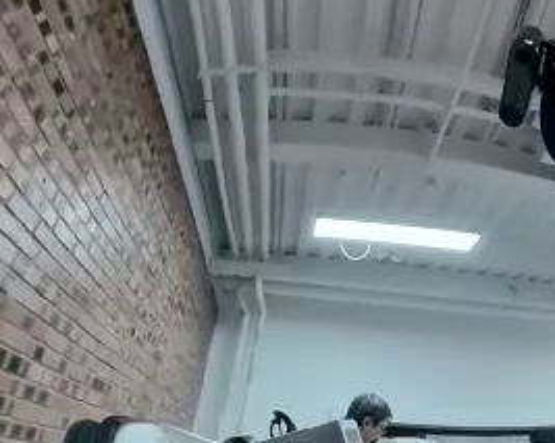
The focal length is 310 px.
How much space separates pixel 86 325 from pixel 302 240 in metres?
2.55

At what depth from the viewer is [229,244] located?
3.12m

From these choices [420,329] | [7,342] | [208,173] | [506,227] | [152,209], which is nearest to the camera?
[7,342]

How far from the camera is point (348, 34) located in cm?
183.0

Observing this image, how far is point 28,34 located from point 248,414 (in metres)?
3.09

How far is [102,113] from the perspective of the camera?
3.517ft

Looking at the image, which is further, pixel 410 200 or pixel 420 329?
pixel 420 329

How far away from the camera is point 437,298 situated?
10.389 ft

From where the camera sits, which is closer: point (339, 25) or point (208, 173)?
point (339, 25)

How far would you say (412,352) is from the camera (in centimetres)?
313.7

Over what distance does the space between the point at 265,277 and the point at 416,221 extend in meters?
1.52

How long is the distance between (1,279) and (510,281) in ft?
14.28

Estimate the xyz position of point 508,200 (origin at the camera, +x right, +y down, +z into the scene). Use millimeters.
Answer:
(2039, -251, 2587)

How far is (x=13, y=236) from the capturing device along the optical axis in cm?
65.9

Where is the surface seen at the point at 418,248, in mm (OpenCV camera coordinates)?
(1450, 240, 3167)

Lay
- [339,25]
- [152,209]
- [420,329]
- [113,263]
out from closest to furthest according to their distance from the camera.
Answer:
[113,263] → [152,209] → [339,25] → [420,329]

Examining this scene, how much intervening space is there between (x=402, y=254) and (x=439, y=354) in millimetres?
1192

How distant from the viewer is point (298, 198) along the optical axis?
289.9cm

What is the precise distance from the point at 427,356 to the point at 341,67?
2.94 m

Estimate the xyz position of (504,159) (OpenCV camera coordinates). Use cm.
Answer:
(169.0, -51.5, 219.9)

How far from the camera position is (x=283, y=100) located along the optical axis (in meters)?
2.21

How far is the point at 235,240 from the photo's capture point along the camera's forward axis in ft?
9.01

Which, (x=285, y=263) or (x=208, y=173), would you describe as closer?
(x=208, y=173)
